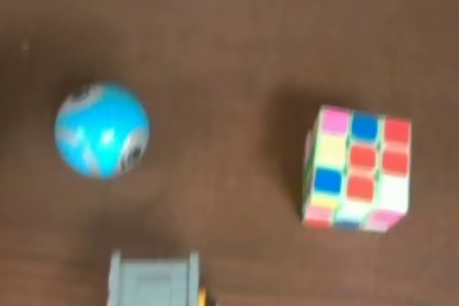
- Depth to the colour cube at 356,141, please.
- I'd estimate 0.329 m.
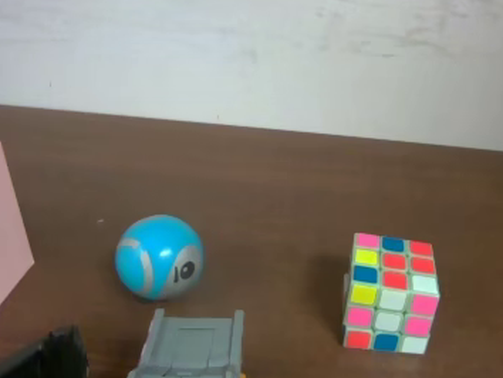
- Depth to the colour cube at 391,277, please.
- I'd estimate 0.294 m.
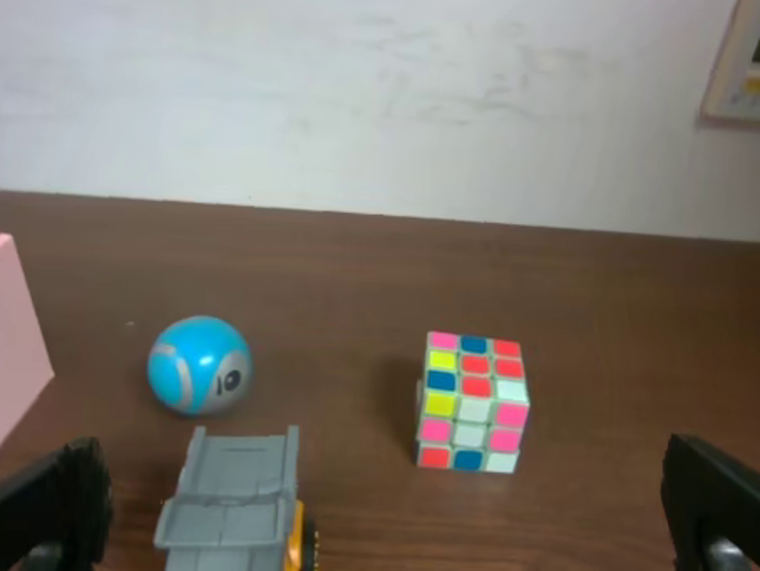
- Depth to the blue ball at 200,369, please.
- I'd estimate 0.306 m.
